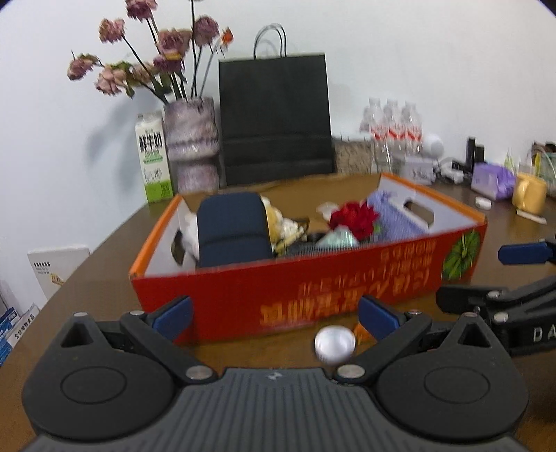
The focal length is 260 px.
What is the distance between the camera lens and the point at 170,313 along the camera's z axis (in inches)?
4.39

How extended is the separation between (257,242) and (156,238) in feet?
0.312

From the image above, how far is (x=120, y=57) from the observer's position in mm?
533

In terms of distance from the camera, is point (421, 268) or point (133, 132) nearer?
point (421, 268)

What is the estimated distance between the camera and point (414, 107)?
24.80 inches

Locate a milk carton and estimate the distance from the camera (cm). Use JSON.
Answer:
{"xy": [153, 156], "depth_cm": 58.1}

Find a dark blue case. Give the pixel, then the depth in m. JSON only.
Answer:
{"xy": [231, 229], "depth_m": 0.247}

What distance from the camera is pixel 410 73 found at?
606 millimetres

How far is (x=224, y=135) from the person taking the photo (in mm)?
566

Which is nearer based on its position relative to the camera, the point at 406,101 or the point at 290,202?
the point at 290,202

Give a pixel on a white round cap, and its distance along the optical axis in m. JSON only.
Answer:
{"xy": [334, 344], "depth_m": 0.175}

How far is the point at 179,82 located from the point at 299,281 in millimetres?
548

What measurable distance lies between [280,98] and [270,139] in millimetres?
100

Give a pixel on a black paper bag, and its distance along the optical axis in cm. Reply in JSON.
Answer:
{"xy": [275, 118], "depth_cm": 55.7}

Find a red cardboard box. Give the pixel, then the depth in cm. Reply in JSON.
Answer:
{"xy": [313, 296], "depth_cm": 18.6}

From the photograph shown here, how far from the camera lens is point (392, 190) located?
37.4 cm

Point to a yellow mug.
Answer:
(530, 196)

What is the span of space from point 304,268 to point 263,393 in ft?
0.408

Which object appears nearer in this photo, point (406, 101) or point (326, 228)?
point (326, 228)

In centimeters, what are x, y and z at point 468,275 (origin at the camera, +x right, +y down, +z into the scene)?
(21.0, 4.6, 22.4)

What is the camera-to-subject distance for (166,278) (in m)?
0.159

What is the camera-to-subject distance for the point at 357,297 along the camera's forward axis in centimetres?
19.7

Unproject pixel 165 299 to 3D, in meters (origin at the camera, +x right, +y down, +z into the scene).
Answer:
(-0.078, 0.047, 0.167)
